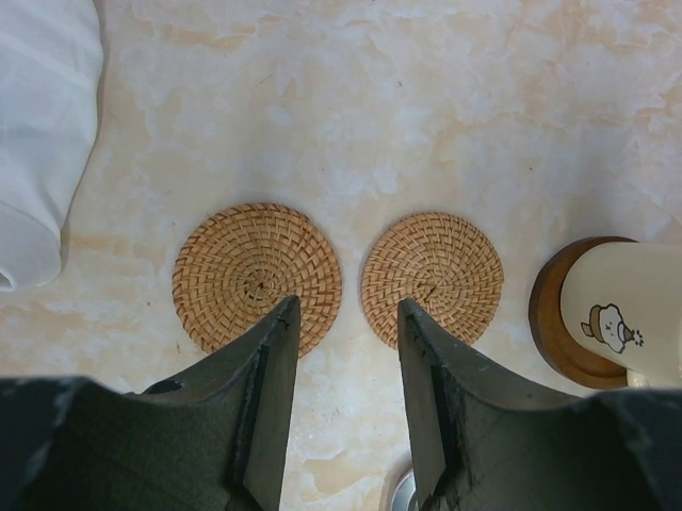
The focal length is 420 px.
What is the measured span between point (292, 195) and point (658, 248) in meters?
0.22

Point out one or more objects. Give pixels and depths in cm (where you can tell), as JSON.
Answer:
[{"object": "white cloth", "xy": [43, 139], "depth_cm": 24.5}, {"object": "clear counter", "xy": [426, 106]}]

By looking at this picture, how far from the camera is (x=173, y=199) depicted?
0.877ft

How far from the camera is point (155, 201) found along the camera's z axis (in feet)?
0.87

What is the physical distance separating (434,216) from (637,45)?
19.7 centimetres

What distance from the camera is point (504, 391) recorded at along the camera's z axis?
0.229ft

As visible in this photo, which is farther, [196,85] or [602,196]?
[602,196]

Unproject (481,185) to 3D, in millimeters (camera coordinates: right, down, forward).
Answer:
(94, -49, 289)

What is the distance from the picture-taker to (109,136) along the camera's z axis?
0.859 ft

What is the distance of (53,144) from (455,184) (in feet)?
0.83

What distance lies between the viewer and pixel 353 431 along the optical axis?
28.5 cm

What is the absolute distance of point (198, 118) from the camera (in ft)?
0.88

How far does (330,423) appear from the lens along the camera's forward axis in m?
0.28

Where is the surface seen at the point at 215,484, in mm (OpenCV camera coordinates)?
(-21, 37, 67)

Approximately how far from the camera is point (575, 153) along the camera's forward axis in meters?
0.29

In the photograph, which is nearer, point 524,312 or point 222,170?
point 222,170

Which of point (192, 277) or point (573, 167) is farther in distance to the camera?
point (573, 167)

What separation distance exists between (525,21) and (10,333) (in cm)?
40.0
